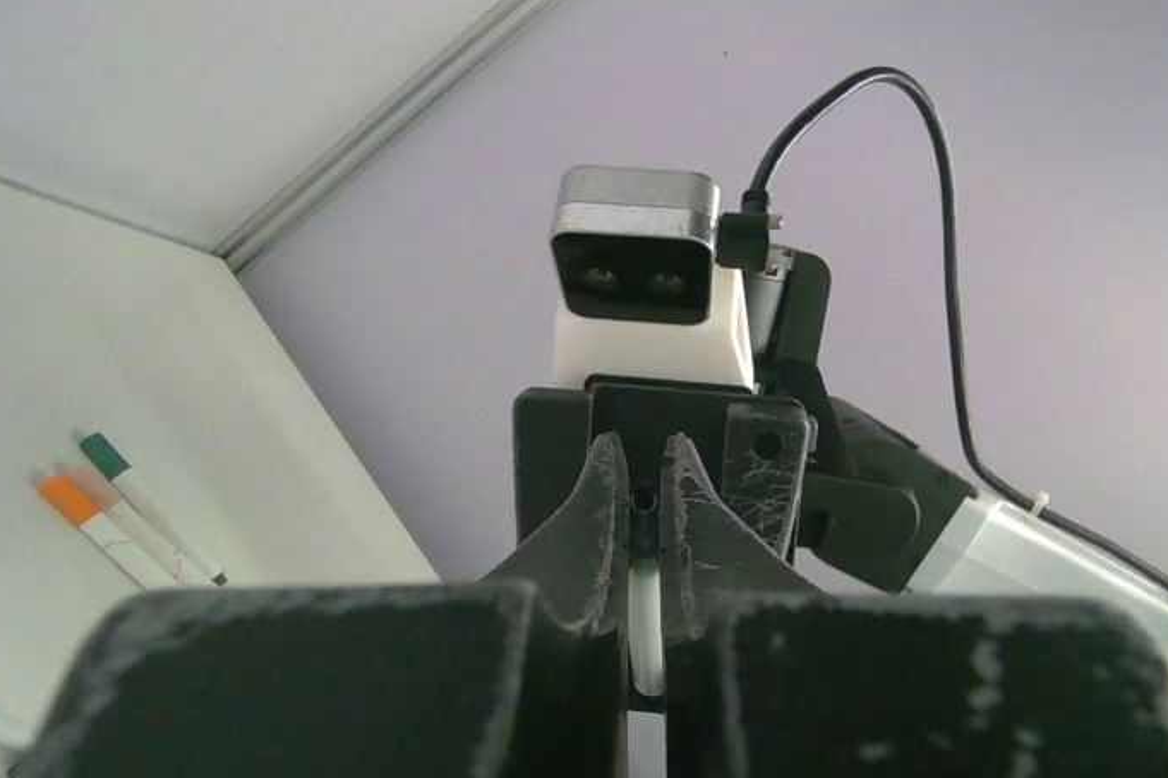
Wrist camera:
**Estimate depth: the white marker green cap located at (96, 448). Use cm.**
Its depth is about 44.7 centimeters.

